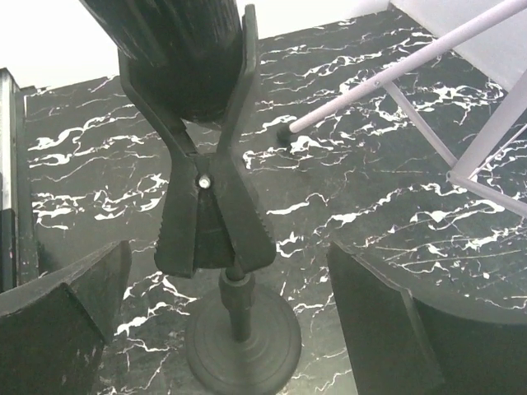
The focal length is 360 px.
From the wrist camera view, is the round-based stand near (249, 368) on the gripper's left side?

No.

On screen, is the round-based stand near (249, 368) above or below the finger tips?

In the frame, the round-based stand near (249, 368) is below the finger tips.

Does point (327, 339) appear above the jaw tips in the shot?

No.

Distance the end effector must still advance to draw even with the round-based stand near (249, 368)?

0.011 meters more.

